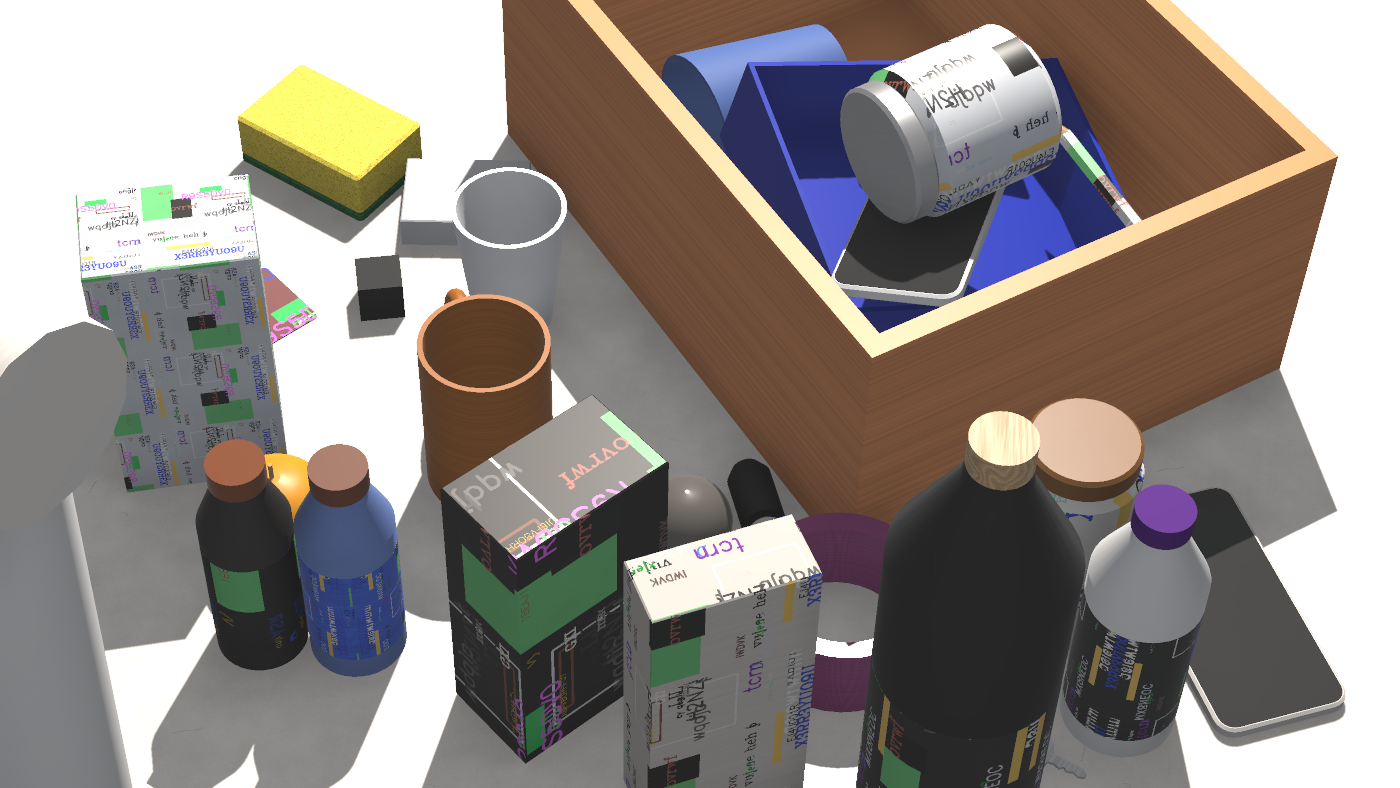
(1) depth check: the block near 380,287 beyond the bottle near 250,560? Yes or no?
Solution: yes
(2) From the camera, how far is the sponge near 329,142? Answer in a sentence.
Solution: Measured from the camera, the sponge near 329,142 is 1.61 m away.
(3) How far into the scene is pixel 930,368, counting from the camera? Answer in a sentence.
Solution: Pixel 930,368 lies at roughly 1.36 m from the camera.
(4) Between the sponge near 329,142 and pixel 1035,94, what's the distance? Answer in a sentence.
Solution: The 3D distance between the sponge near 329,142 and pixel 1035,94 comes to 0.45 m.
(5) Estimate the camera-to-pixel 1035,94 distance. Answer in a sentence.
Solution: The z-distance from the camera to pixel 1035,94 is 1.42 m.
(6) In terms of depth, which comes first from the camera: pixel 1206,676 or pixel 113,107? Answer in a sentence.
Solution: Measured from the camera, the closer of pixel 1206,676 and pixel 113,107 is pixel 1206,676.
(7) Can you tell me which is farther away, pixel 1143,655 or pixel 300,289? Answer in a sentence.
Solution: Of pixel 1143,655 and pixel 300,289, the more distant from the viewpoint is pixel 300,289.
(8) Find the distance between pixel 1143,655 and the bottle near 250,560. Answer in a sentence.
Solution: Going straight from pixel 1143,655 to the bottle near 250,560 covers 0.45 m.
